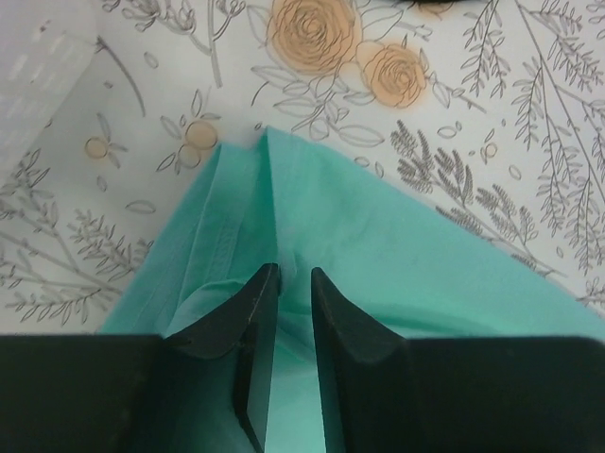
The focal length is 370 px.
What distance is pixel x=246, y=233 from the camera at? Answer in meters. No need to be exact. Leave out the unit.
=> 0.15
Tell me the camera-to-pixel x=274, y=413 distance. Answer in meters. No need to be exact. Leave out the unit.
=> 0.16
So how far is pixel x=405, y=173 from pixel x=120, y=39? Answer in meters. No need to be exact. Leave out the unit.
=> 0.13
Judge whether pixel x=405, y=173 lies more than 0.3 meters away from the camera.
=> Nope
